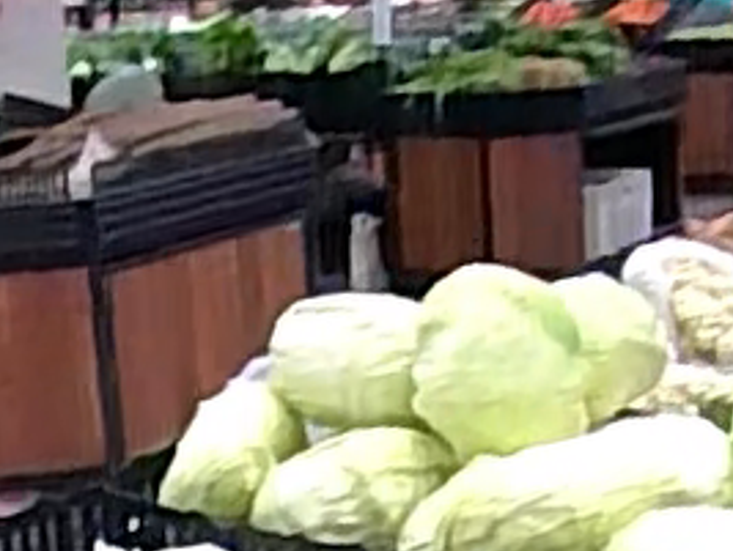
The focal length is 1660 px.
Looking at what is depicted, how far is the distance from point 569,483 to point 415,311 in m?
0.25

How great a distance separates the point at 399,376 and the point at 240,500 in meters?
0.19

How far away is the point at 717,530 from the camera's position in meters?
1.36

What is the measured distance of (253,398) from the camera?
1.68m

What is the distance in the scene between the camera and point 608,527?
4.509 ft

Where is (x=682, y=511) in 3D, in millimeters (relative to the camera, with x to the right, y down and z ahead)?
(263, 197, 1388)

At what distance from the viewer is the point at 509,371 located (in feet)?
4.94

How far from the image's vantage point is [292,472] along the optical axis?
1.54 metres

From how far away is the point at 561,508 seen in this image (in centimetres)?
137.3

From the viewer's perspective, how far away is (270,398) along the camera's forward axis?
1672 mm

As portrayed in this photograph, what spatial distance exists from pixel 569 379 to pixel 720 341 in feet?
2.30

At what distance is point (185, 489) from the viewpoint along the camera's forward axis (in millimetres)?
1597

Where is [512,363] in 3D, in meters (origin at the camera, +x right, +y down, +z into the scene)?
(0.132, 0.080, 1.505)

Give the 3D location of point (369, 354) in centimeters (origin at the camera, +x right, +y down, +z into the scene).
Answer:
(0.3, 7.6, 159.0)

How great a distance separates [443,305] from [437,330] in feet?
0.08

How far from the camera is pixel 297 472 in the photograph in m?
1.54

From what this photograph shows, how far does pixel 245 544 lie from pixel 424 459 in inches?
7.06

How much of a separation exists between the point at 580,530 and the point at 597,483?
60 millimetres
